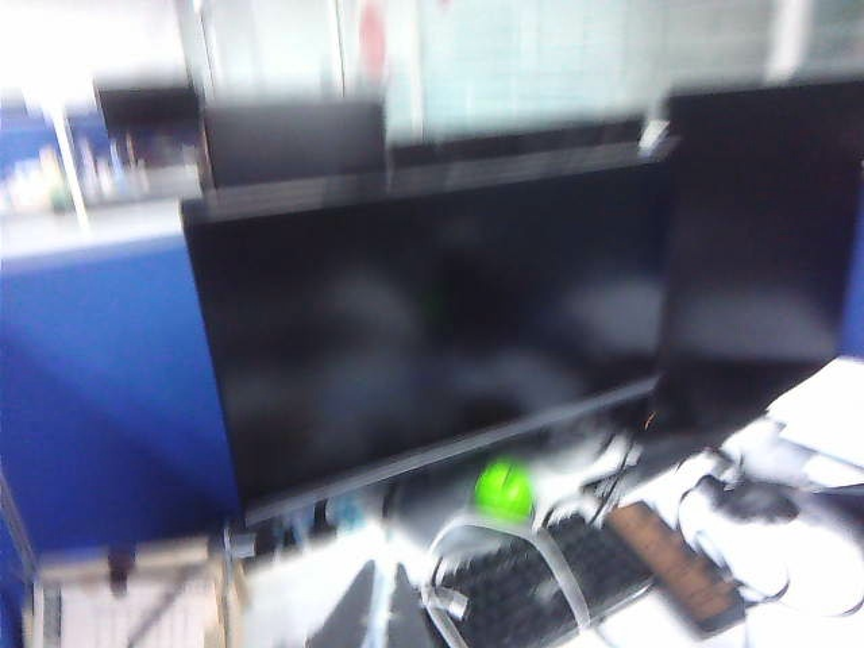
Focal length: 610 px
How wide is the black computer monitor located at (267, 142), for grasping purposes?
Maybe 10.7 centimeters.
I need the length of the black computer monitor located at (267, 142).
26.3 centimeters.
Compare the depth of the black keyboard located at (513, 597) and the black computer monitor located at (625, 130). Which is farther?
I'd go with the black computer monitor.
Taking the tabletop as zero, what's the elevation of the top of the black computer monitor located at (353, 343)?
It reaches 47.0 centimeters.
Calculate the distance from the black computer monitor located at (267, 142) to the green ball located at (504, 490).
Roughly 60.7 centimeters in a straight line.
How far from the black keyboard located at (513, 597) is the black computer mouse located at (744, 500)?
Close to 36.9 centimeters.
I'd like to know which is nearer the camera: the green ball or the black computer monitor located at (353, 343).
Closer: the black computer monitor
